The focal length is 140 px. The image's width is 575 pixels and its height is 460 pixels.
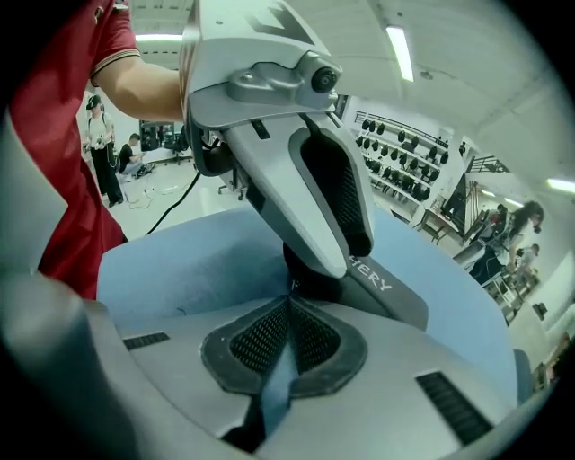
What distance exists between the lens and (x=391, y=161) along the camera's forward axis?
2.433m

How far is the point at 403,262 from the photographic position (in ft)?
0.715

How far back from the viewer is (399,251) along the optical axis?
0.244m

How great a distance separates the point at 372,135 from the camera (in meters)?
2.487

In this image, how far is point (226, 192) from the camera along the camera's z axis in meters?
2.048

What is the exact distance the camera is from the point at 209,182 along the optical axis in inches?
87.16

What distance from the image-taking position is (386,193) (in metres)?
3.420
